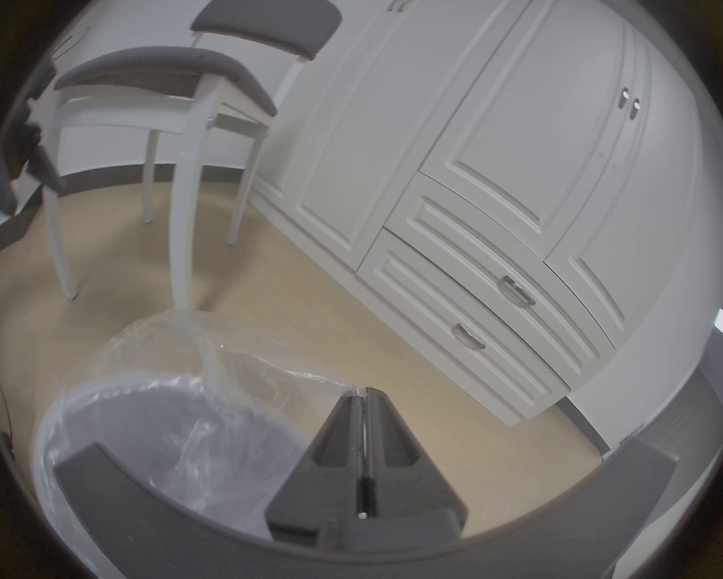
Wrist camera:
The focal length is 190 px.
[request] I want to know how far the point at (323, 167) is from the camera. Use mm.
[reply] 600
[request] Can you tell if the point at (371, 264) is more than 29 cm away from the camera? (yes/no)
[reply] yes
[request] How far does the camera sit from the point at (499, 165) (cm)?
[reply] 36.3
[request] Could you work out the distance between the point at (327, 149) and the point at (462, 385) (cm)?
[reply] 91.4
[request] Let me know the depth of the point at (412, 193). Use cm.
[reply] 48.6
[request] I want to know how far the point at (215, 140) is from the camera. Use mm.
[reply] 696
